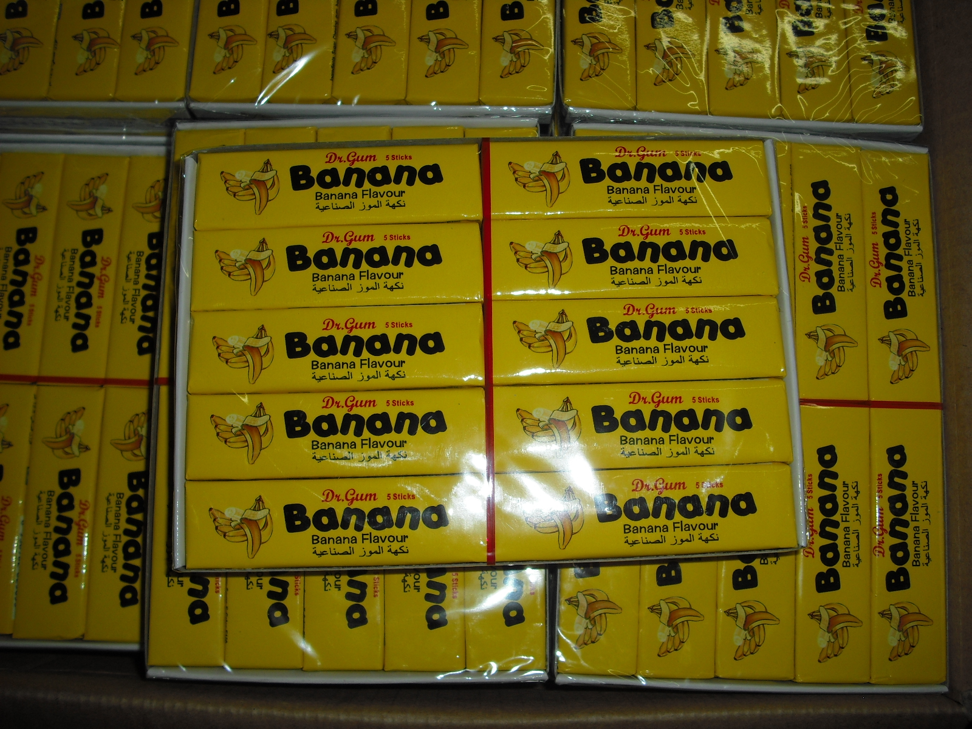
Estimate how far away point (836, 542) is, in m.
0.29
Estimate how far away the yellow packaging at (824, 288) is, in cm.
30.8
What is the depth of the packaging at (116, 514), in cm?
32.0
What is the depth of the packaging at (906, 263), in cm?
30.1
